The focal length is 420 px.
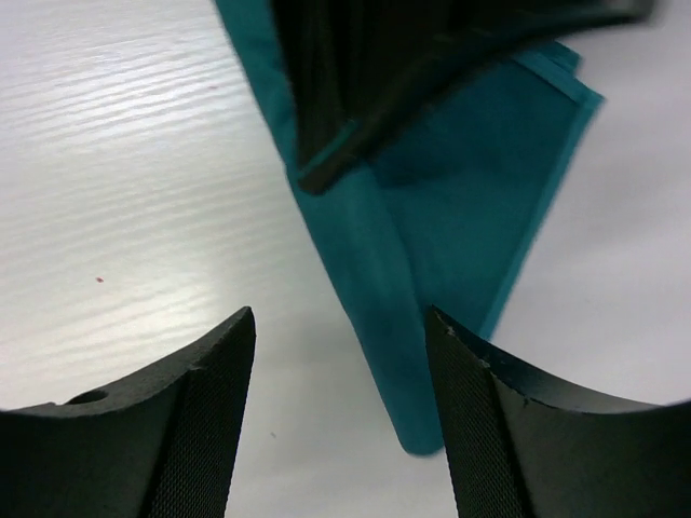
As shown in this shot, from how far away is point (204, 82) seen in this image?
17.7 cm

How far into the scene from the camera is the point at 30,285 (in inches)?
6.94

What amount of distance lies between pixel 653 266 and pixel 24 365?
1.005 feet

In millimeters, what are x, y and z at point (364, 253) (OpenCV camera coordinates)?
(9, -3, 175)

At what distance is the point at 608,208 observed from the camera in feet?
0.696

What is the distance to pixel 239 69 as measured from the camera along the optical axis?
0.179m

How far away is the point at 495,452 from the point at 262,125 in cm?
15.4

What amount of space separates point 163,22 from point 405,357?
17.4 centimetres

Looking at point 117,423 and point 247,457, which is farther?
point 247,457

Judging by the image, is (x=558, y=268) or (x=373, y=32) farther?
(x=558, y=268)

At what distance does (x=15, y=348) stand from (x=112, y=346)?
3.9cm

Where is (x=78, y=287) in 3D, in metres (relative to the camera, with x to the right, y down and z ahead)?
(-0.114, 0.012, 0.179)

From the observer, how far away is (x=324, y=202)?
0.572 ft

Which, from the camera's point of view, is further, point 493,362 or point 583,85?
point 583,85

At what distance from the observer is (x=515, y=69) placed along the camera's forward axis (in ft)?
0.642

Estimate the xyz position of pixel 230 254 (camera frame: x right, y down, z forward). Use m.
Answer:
(-0.050, -0.003, 0.187)

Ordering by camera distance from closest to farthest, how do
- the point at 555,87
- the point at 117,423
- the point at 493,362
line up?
the point at 117,423 → the point at 493,362 → the point at 555,87

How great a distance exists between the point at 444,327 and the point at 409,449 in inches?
3.76

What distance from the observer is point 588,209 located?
21.1cm

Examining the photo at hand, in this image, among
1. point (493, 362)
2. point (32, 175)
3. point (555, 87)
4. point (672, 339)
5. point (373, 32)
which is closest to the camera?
point (493, 362)

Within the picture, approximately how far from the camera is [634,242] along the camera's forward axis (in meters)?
0.216

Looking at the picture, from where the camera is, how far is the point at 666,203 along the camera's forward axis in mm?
217

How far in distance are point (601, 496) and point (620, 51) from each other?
0.226 meters
